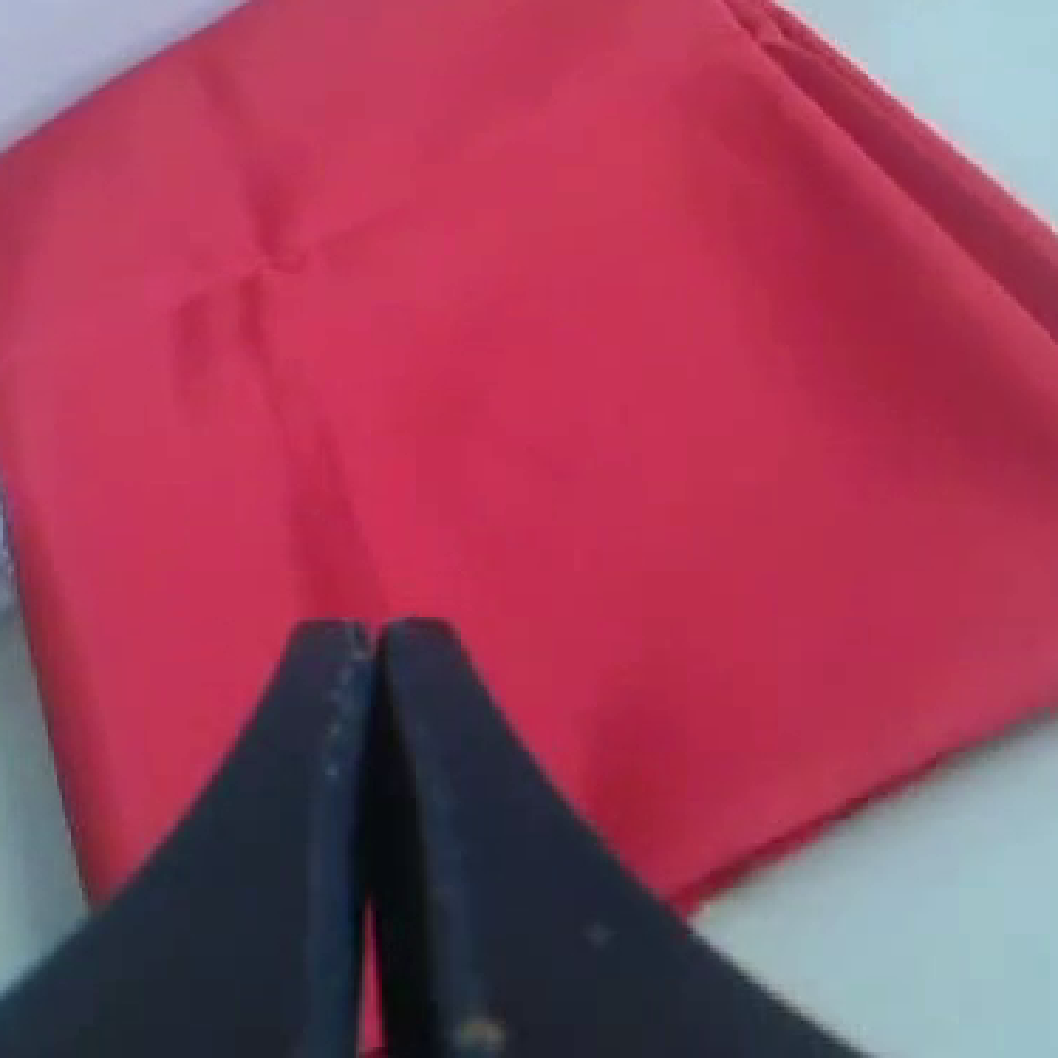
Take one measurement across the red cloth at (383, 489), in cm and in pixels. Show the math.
Actual size ≈ 33.5 cm
Endpoints: (37, 670), (985, 176)
Size in the image = √((985 − 37)² + (670 − 176)²) = 1069 px
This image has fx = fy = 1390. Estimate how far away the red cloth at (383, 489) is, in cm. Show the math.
Distance = focal length × actual size / size in the image = 1390 × 33.5 / 1069 = 43.6 cm
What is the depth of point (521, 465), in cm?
44.0
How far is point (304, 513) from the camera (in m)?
0.45
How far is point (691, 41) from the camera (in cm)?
51.6
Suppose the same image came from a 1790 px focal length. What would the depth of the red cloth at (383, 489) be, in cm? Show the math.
Distance = focal length × actual size / size in the image = 1790 × 33.5 / 1069 = 56.1 cm
